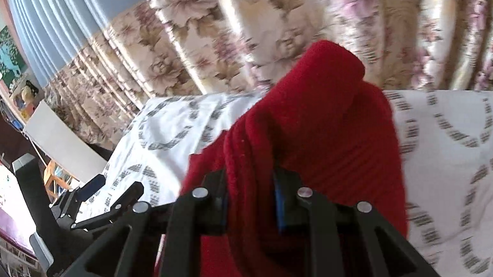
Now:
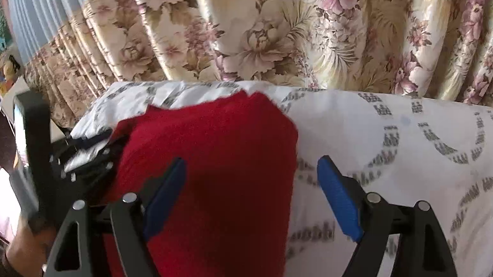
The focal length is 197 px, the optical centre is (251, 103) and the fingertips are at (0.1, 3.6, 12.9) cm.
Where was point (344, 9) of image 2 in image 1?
[365, 17]
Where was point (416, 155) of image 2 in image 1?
[433, 143]
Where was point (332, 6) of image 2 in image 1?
[354, 15]
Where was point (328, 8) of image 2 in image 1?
[350, 17]
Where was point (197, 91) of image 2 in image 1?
[241, 102]
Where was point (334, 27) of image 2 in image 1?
[357, 34]
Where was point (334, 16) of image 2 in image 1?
[355, 24]
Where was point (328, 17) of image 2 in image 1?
[350, 25]
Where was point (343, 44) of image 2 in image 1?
[365, 48]
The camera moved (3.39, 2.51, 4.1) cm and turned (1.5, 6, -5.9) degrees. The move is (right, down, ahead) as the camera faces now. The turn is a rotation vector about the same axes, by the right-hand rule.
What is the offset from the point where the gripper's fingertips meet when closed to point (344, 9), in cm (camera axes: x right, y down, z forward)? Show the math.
Match in image 1: (365, 17)
Lens distortion: noticeable, but triangulation still works here
With the camera's turn undone = (365, 17) rotated by (-1.5, -6, 5.9) degrees = (345, 38)
Disparity in y = 38 - 9 = 29 px
Pixels from centre = 38 - 103 = -65 px
Depth = (focal length * move down - pixels from centre * move ahead) / disparity = (197 * 2.51 - (-65) * 4.1) / 29 = (494.47 - (-266.5)) / 29 = 760.97 / 29 = 26.2 cm
Right of the camera: about 14.9 cm
Down from the camera: about -15.1 cm
Offset = (right, down, depth) - fingertips = (14.9, -15.1, 26.2) - (0.1, 3.6, 12.9) = (14.8, -18.7, 13.3) cm
Between the fingers? no
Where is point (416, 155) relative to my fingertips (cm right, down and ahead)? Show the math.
Match in image 1: (433, 143)
Lens distortion: too large to triangulate
Depth: about 16.4 cm
Right of the camera: about 19.5 cm
Down from the camera: about 6.1 cm
Offset = (right, down, depth) - fingertips = (19.5, 6.1, 16.4) - (0.1, 3.6, 12.9) = (19.4, 2.5, 3.5) cm
Between the fingers? no
